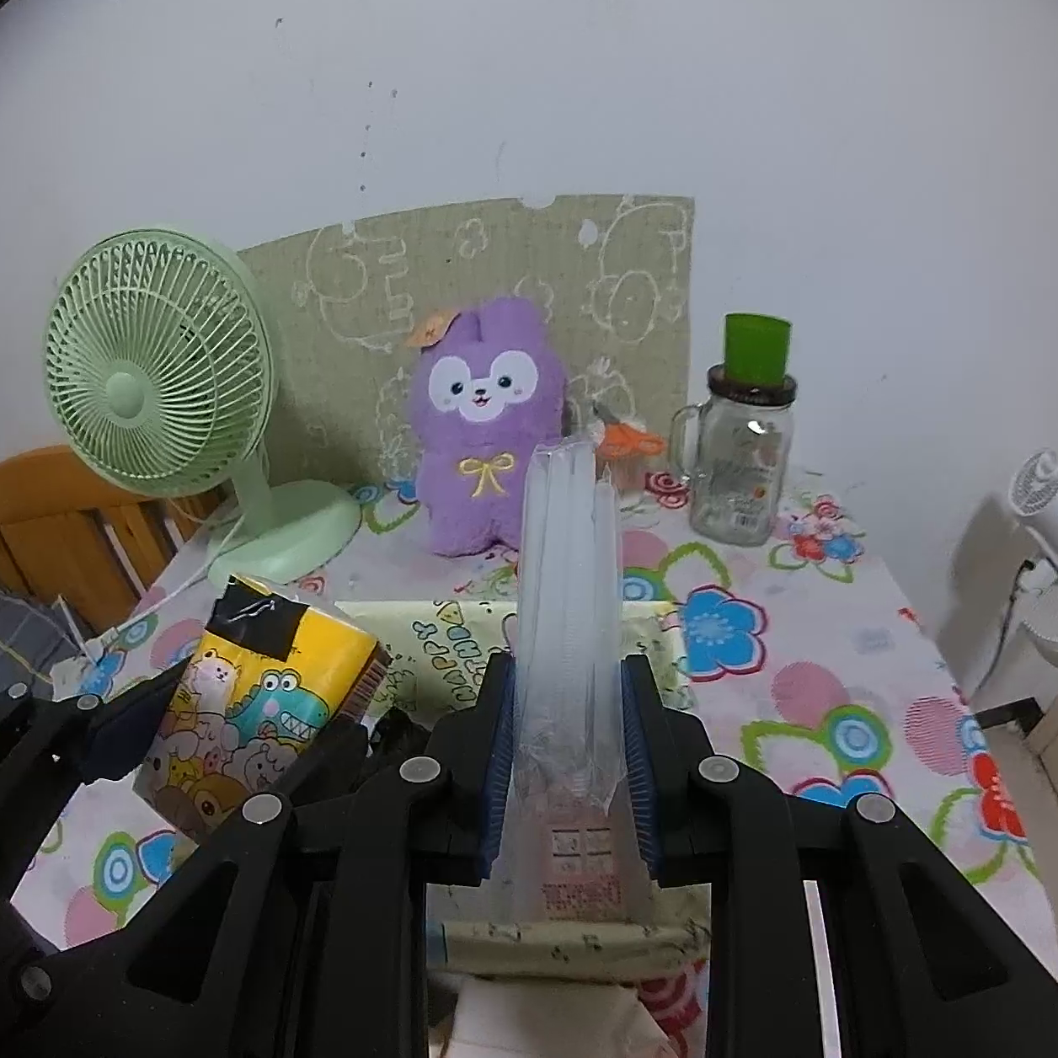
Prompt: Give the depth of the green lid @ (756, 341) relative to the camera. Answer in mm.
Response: Roughly 342mm from the viewpoint.

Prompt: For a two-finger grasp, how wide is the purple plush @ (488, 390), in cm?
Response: Something like 12.3cm.

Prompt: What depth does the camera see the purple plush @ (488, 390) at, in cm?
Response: That's 40.4cm.

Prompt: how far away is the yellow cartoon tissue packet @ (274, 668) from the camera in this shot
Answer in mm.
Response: 112mm from the camera.

